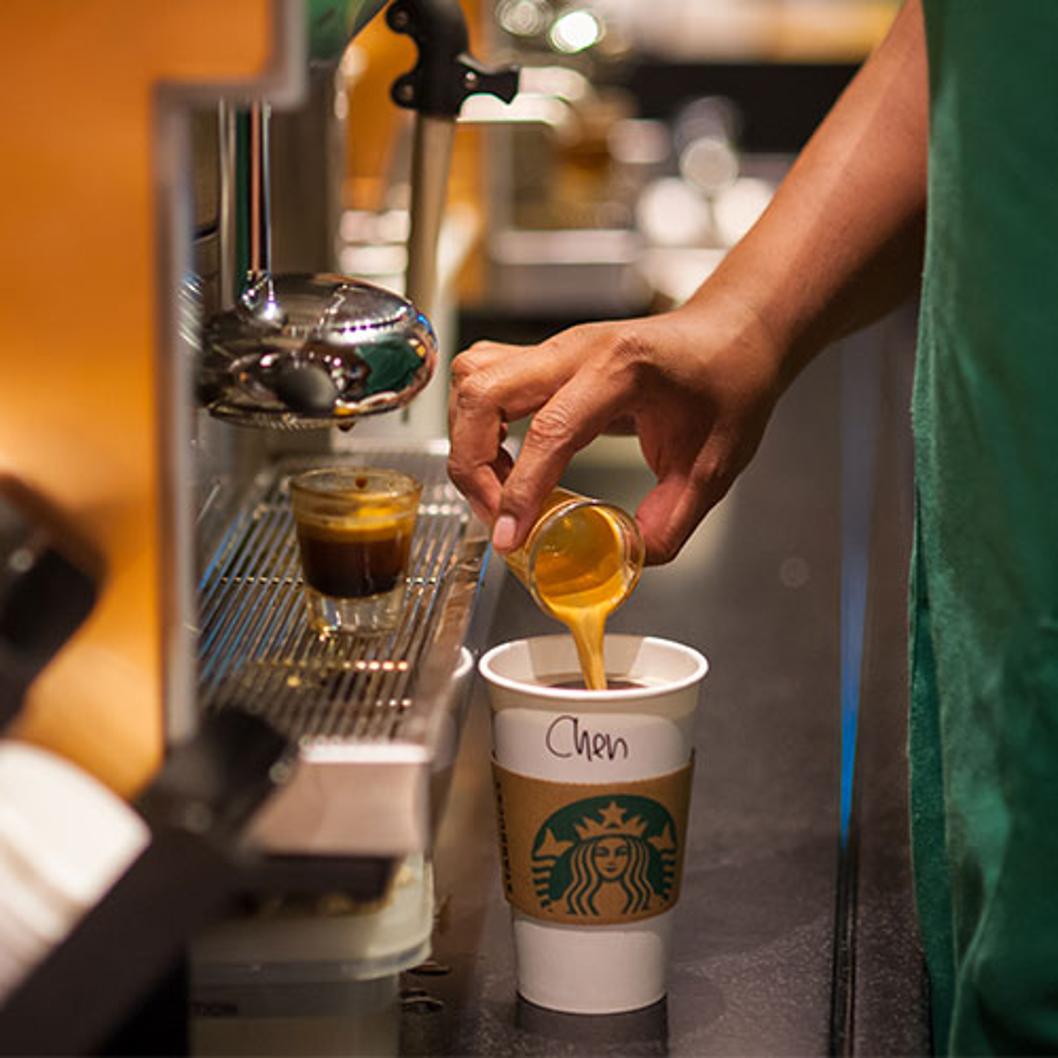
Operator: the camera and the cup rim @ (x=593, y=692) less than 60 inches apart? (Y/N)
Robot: Y
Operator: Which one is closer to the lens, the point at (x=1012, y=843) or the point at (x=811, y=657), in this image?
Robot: The point at (x=1012, y=843) is nearer.
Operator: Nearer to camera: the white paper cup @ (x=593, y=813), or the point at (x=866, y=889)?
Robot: I'd say the white paper cup @ (x=593, y=813).
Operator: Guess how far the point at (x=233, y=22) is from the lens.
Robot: 36.9 inches from the camera.
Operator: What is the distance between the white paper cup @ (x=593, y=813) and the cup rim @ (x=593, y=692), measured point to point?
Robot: Approximately 1.8 inches.
